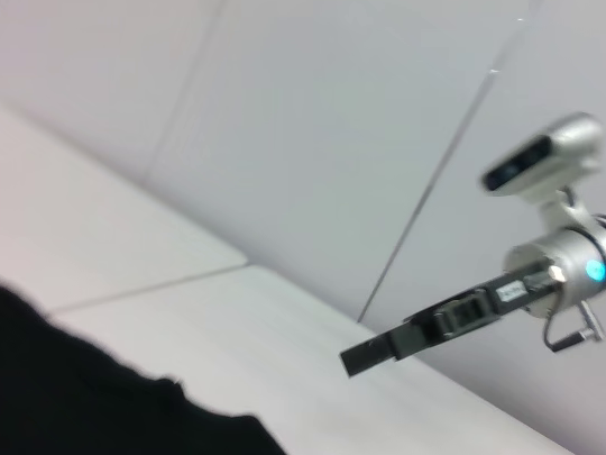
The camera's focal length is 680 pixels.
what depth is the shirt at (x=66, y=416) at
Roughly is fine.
About 447 mm
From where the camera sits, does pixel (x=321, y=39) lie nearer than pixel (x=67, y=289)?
No
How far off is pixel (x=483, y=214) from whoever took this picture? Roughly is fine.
About 874 mm
